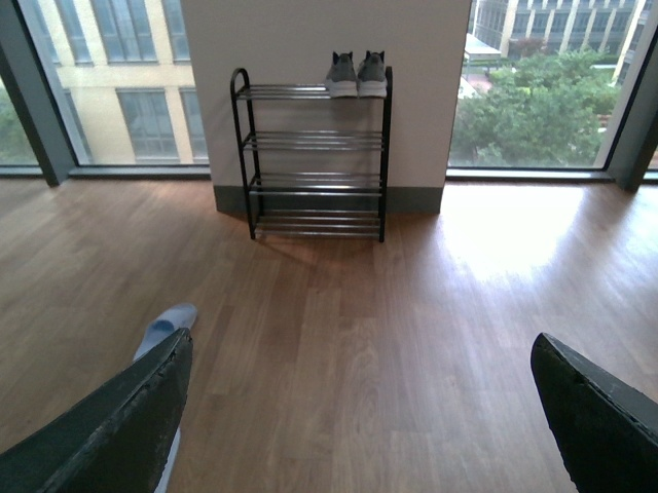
**Question:** How long would a straight line from the spot at 82,470 to the spot at 283,274 be? (in meters)
**Answer:** around 1.14 m

**Question:** Estimate, in the real 3D scene, the distance from the spot at 628,213 to the spot at 198,78. (in meters)
**Answer:** around 1.65 m

**Question:** What's the distance from my viewpoint to the spot at 495,223? (in meters)
**Answer:** around 1.47 m

**Question:** The spot at 82,470 vs the spot at 165,418, which is nearer the lens?
**Answer:** the spot at 82,470

